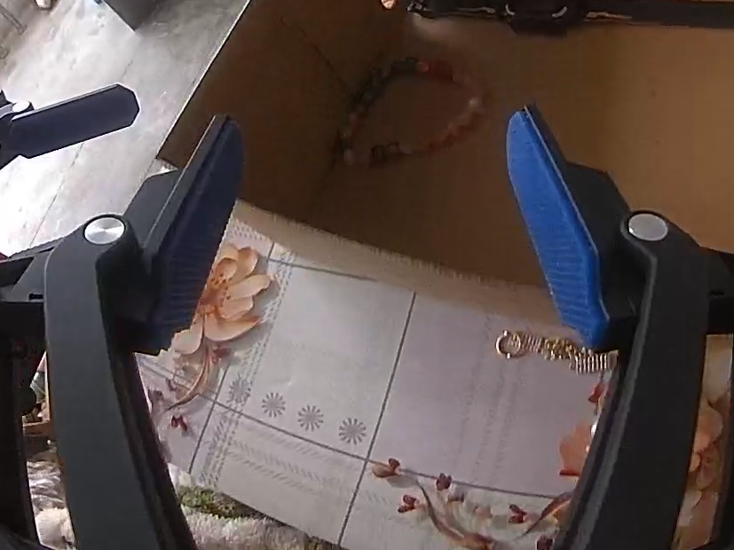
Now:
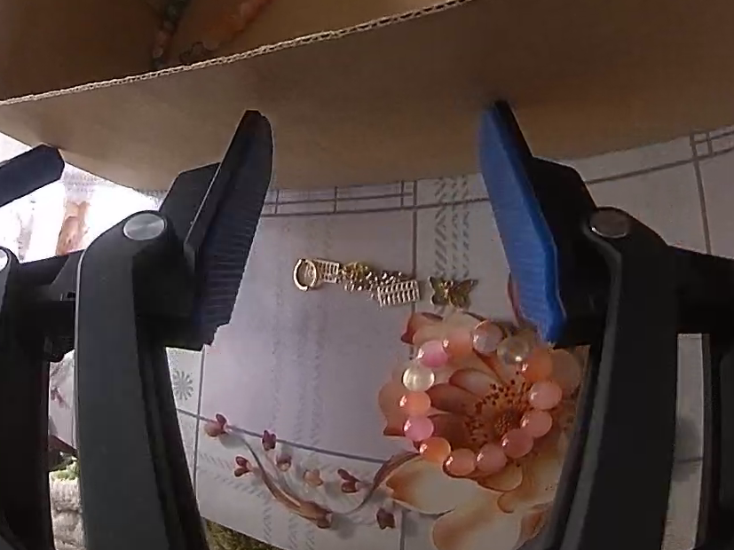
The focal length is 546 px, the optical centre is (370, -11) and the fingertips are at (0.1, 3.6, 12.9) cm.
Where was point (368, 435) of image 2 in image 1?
[545, 476]
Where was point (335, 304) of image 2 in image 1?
[533, 370]
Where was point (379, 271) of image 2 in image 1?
[578, 345]
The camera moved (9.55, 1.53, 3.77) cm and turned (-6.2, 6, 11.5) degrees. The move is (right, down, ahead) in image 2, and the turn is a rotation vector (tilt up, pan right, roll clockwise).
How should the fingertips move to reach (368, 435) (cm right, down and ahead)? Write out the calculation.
Same point in image 1: (545, 476)
Lens distortion: too large to triangulate
Estimated depth: about 14.4 cm
Right of the camera: about -0.1 cm
Down from the camera: about 15.6 cm
From the fingertips = (right, down, depth) - fingertips = (-0.1, 15.6, 14.4) - (0.1, 3.6, 12.9) = (-0.2, 12.0, 1.5) cm
If I closed now, would that point be between the fingertips? no
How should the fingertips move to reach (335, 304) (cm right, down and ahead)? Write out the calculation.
Same point in image 1: (533, 370)
Lens distortion: too large to triangulate
Estimated depth: about 18.0 cm
Right of the camera: about -1.3 cm
Down from the camera: about 11.8 cm
From the fingertips = (right, down, depth) - fingertips = (-1.3, 11.8, 18.0) - (0.1, 3.6, 12.9) = (-1.4, 8.2, 5.1) cm
If I closed now, would that point be between the fingertips? no
